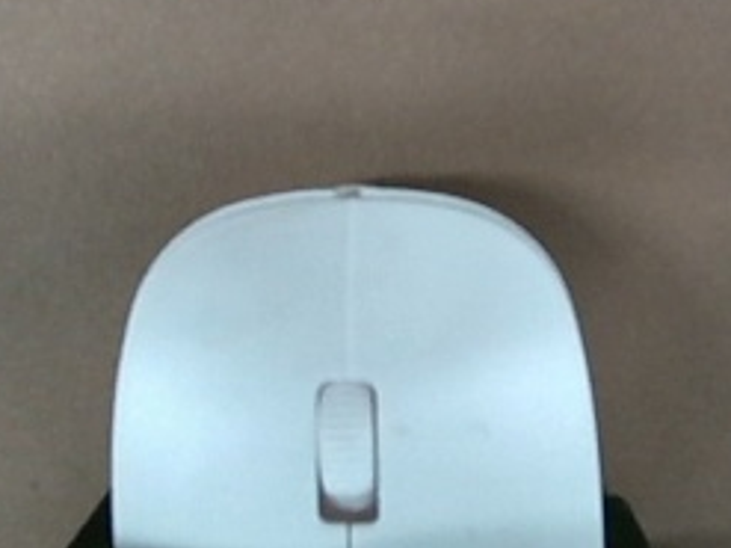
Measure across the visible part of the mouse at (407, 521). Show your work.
Physical size ≈ 5.6 cm
Edge pixels: (113, 521), (599, 521)
Apparent size = 599 − 113 = 486 px
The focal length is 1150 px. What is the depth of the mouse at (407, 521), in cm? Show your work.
Distance from the camera = focal length × physical size ÷ apparent size = 1150 × 5.6 ÷ 486 = 13.3 cm
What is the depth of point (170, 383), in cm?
13.3
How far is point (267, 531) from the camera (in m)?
0.13
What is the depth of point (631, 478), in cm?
14.9
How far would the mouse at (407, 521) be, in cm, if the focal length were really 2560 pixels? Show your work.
Distance from the camera = focal length × physical size ÷ apparent size = 2560 × 5.6 ÷ 486 = 29.5 cm
